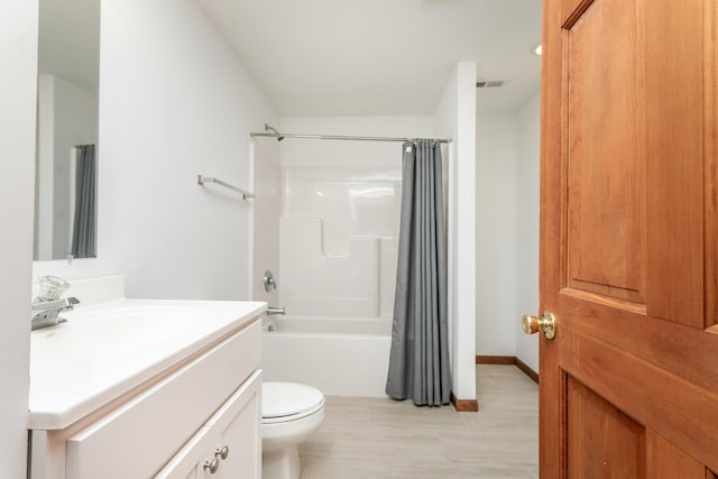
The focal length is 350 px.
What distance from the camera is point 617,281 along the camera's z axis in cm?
65

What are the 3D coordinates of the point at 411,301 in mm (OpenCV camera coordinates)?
(367, 434, 2451)

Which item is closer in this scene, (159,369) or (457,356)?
(159,369)

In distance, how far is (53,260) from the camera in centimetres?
101

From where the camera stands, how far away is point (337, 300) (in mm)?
3268

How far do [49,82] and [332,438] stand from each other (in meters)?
1.95

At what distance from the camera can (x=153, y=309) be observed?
1067 millimetres

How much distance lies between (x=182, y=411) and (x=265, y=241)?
223 cm

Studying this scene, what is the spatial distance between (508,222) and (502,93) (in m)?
1.11

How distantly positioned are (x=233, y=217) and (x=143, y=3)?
3.83ft

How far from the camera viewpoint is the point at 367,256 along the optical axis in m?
3.29

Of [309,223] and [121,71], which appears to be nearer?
[121,71]

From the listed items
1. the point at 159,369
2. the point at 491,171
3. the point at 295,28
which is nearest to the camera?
the point at 159,369

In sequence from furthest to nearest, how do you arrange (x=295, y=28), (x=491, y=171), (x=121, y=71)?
1. (x=491, y=171)
2. (x=295, y=28)
3. (x=121, y=71)

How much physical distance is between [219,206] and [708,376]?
2.04m

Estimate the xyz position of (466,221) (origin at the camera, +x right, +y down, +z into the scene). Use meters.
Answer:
(0.71, -0.12, 2.30)

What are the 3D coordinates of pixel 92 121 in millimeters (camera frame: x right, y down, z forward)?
(-868, -384, 1135)

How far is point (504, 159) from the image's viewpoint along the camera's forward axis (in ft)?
10.5

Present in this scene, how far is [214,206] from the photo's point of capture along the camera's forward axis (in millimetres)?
1958

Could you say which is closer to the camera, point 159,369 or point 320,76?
point 159,369

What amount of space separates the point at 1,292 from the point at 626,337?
865mm

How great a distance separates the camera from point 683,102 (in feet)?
1.60

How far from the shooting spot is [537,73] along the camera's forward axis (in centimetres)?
249
